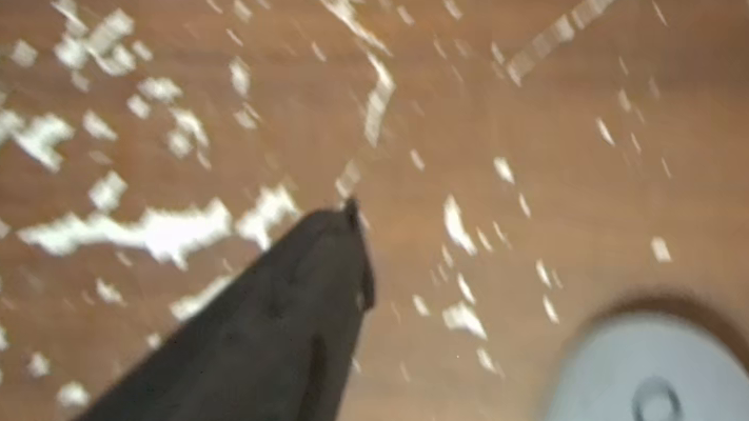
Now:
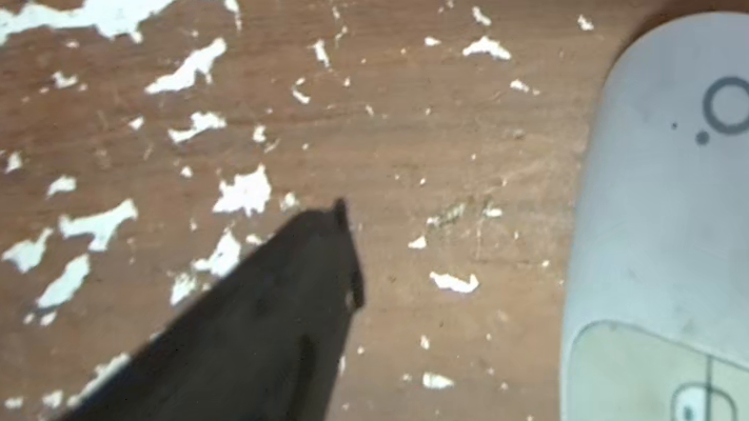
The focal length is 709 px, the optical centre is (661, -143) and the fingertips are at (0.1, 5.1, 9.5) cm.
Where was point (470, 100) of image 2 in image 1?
[442, 369]
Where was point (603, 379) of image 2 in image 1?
out of view
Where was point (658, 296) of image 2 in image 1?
out of view
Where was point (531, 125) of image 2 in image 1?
[490, 402]
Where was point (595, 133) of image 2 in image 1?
[542, 420]
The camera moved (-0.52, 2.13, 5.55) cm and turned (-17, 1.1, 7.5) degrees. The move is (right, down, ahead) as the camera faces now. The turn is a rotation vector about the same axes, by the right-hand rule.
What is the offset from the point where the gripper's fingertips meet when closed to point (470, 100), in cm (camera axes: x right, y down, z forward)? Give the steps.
Match in image 1: (442, 369)
Lens distortion: small, but non-square pixels can throw off triangulation
Depth by eye: about 16.2 cm
Right of the camera: about -4.4 cm
Down from the camera: about 5.2 cm
Offset = (right, down, depth) - fingertips = (-4.4, 5.2, 16.2) - (0.1, 5.1, 9.5) = (-4.5, 0.1, 6.7) cm
Is that point where the fingertips would close? no
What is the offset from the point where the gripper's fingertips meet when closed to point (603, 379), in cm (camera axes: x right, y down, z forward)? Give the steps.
Match in image 1: out of view, so can't triangulate
Depth by eye: about 12.3 cm
Right of the camera: about -1.0 cm
Down from the camera: about 8.5 cm
Offset = (right, down, depth) - fingertips = (-1.0, 8.5, 12.3) - (0.1, 5.1, 9.5) = (-1.1, 3.4, 2.8) cm
Is that point where the fingertips would close? no
